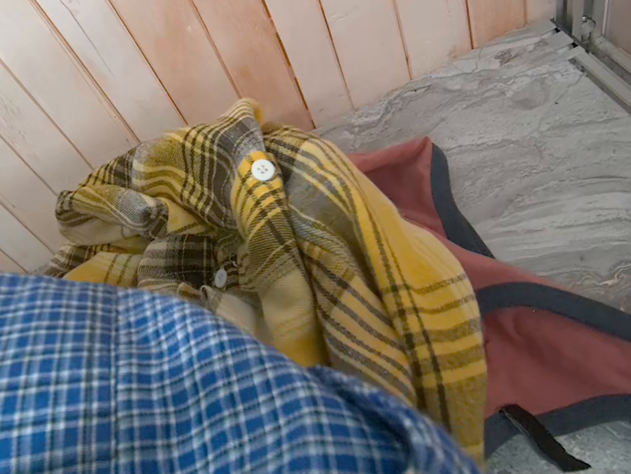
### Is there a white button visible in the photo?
Yes, a white button can be seen.

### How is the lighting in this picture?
Soft, fairly even indoor light

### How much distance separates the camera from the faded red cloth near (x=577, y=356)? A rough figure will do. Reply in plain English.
From where the picture was taken, the faded red cloth near (x=577, y=356) is about 334 millimeters away.

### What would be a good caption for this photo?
Crumpled plaid fabric and a dark-edged reddish cloth lie on a grey marbled surface beside wooden boards.

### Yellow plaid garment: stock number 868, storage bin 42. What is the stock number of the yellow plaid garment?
Its stock number is 868.

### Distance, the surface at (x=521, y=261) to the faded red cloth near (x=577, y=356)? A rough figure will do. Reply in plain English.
Measured in 3D, the distance from the surface at (x=521, y=261) to the faded red cloth near (x=577, y=356) is 87 millimeters.

